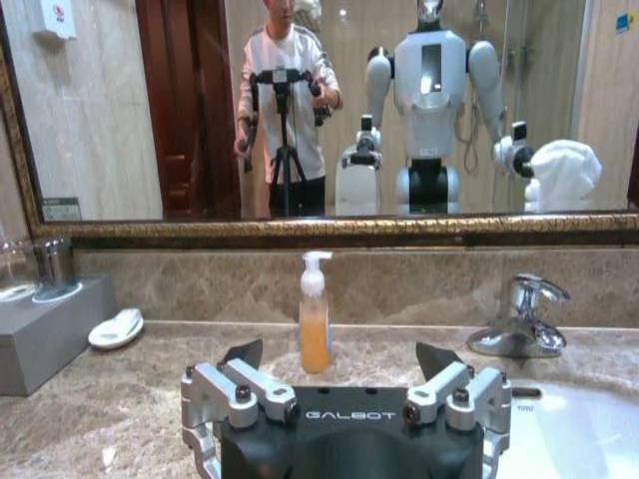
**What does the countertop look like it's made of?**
Brownish marble or similar stone

**For this image, determine the depth of point 162,380. (in centimeters)**
Approx. 55.4cm

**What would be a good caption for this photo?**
A robot visits the bathroom sink.

**What distance is there between the point at 56,264 and point 593,37? (in centimeters)**
Approx. 263.5cm

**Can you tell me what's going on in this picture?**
A robot's gripper is held over a bathroom counter with a soap dispenser, a tap and a sink, while a mirror behind reflects a white robot and a person standing beside a tripod.

